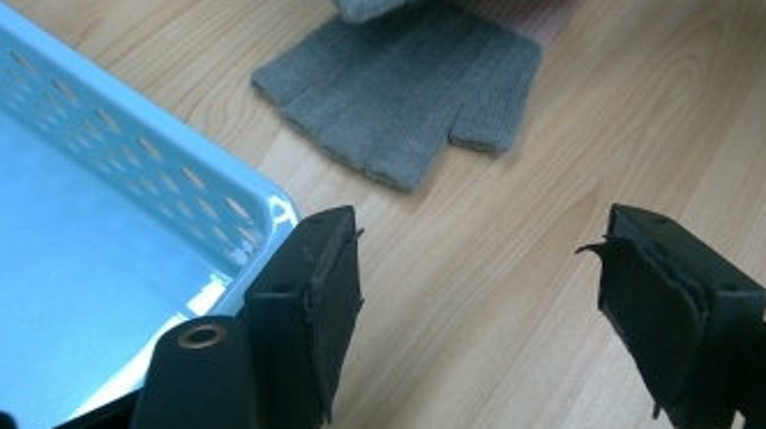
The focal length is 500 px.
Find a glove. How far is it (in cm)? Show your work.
Location: (407, 86)
Edge pixels: (305, 38), (512, 138)
Span in the image = √((512 - 305)² + (138 - 38)²) = 230 px
True span ≈ 11.0 cm
Distance = focal length · true span / span in the image = 500 · 11.0 / 230 = 23.9 cm
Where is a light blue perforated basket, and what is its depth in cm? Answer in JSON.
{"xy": [132, 151], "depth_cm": 14.4}
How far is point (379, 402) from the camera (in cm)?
18.2
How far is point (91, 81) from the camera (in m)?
0.123
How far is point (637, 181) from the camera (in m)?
0.241
